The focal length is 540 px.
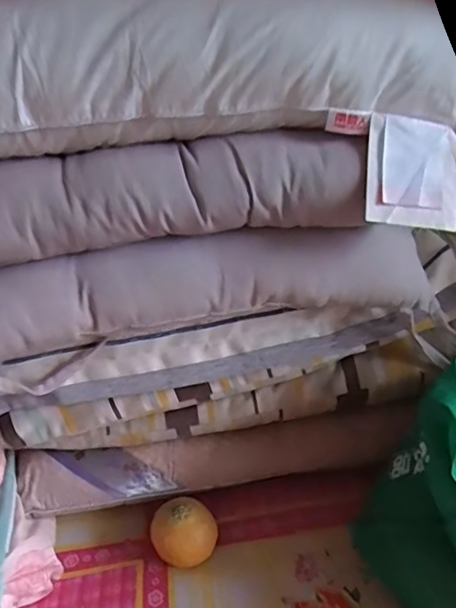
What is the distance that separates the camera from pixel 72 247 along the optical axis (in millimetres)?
419

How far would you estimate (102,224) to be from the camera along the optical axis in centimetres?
40.8

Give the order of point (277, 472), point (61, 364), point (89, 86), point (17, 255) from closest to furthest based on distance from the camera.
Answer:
point (89, 86) < point (17, 255) < point (61, 364) < point (277, 472)

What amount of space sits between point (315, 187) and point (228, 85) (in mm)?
97

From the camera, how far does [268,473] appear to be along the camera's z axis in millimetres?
590

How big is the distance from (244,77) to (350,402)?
0.344m

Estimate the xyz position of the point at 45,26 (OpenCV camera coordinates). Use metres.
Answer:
(-0.124, -0.188, 0.370)

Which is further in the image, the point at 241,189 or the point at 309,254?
the point at 309,254

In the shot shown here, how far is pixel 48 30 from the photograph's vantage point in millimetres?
371

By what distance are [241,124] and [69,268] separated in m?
0.175

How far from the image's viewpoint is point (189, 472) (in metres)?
0.577

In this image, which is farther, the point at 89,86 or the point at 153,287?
the point at 153,287

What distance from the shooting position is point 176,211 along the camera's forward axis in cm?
40.8

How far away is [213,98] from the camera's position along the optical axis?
0.391m

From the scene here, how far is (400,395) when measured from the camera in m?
0.572

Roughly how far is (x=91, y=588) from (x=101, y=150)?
1.366ft

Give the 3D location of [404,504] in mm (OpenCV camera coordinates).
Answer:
(155, 177, 467)

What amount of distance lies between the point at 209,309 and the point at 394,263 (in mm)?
166

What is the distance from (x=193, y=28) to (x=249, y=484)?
45.3 cm

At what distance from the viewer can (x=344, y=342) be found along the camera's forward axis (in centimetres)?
52.1

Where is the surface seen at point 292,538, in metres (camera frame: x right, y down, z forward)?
(0.069, 0.251, 0.566)

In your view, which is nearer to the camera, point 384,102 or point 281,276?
point 384,102

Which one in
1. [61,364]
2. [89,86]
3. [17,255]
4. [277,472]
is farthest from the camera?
[277,472]
